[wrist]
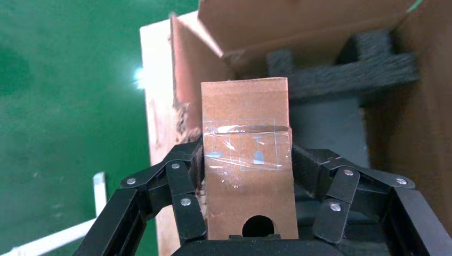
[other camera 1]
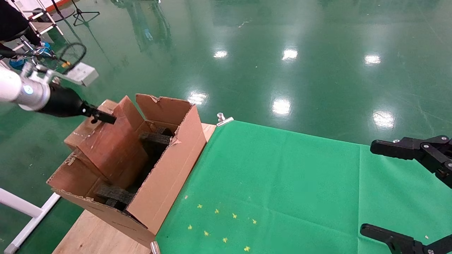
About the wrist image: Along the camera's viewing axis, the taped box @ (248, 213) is 14 cm out.
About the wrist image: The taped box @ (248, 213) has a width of 5 cm.
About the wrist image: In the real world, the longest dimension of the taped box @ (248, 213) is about 8 cm.
